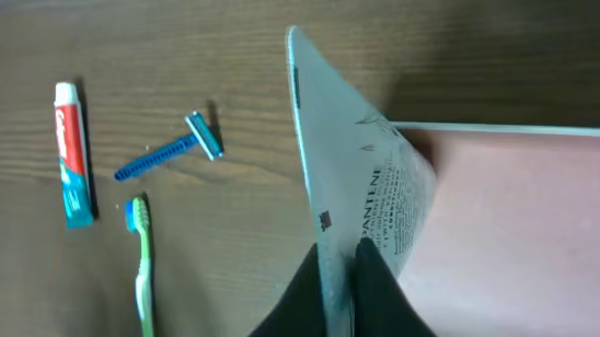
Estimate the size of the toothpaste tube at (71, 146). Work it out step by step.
Real span ~ 14.6 cm
Endpoints: (64, 82), (80, 227)
Span in pixels = sqrt((80 - 64)**2 + (227 - 82)**2) = 146 px
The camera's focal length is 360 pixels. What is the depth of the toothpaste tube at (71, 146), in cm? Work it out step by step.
Distance from the camera = focal length * real span / span in pixels = 360 * 14.6 / 146 = 36.0 cm
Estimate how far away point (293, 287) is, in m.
0.07
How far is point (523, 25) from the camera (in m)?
0.26
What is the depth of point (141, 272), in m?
0.32
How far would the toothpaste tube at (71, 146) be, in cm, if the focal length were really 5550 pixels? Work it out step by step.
Distance from the camera = focal length * real span / span in pixels = 5550 * 14.6 / 146 = 555.0 cm
